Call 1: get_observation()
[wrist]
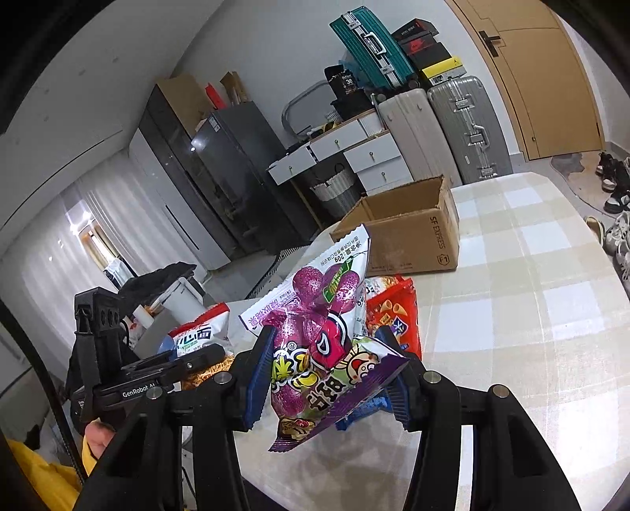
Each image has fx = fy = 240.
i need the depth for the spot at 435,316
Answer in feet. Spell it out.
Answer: one foot
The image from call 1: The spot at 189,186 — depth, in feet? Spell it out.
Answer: eight feet
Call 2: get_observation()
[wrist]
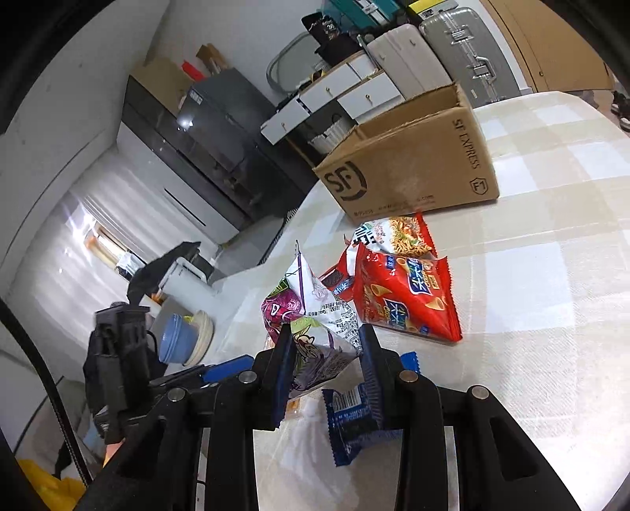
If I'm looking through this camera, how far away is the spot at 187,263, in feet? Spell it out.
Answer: four feet
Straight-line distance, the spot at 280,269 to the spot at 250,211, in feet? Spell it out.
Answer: eight feet
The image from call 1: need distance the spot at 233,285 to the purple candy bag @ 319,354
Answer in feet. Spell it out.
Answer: nine feet
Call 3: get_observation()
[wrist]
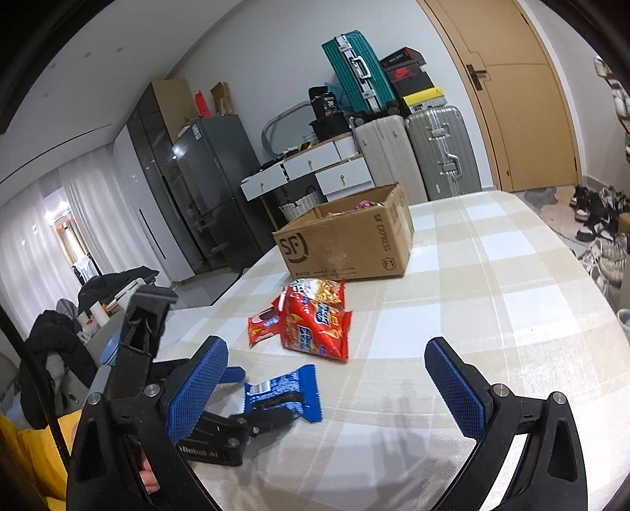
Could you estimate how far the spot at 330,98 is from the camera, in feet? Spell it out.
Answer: five feet
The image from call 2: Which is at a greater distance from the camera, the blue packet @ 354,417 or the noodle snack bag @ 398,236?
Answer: the noodle snack bag
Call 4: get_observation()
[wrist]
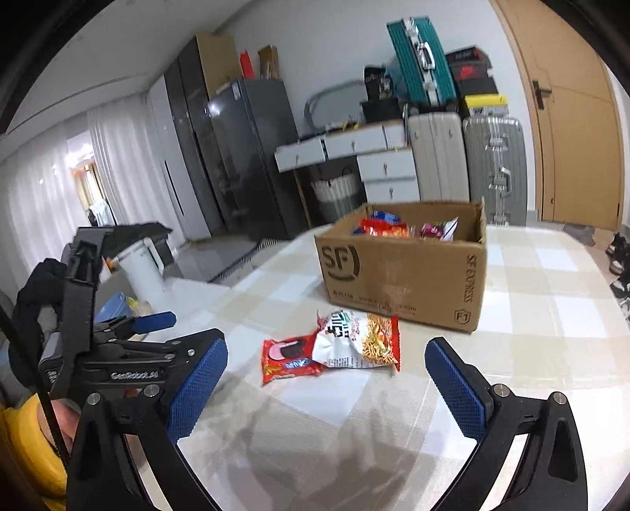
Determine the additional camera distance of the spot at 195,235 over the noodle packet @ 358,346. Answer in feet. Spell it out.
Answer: ten feet
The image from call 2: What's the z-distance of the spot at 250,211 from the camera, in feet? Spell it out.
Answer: nine feet
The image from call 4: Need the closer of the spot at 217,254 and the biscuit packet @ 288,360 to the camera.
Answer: the biscuit packet @ 288,360
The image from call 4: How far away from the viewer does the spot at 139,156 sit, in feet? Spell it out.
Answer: eight feet
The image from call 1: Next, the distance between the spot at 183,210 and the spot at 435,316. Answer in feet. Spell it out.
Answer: twelve feet
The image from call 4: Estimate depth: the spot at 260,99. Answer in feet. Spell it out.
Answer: six feet
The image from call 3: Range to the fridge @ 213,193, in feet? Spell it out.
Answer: seven feet
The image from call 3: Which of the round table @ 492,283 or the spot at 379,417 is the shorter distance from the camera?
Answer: the spot at 379,417
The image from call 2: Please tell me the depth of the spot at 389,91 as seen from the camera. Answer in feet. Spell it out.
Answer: four feet
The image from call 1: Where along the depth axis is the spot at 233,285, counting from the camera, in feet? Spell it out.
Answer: nine feet
